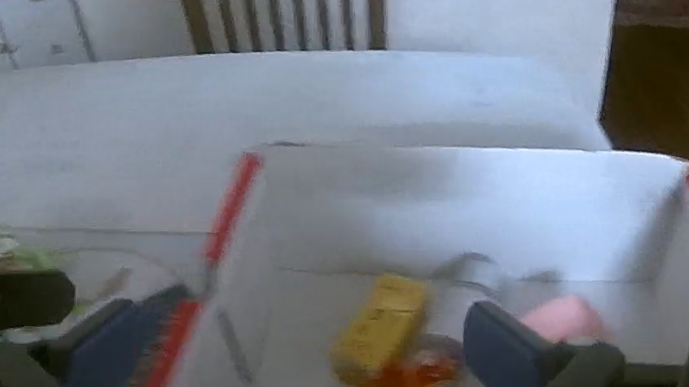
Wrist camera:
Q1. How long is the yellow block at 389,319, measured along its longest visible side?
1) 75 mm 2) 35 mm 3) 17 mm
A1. 1

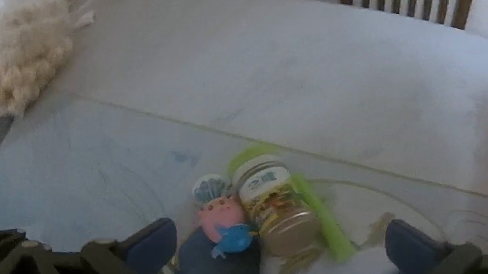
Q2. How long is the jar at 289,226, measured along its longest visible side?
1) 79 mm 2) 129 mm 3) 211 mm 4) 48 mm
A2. 1

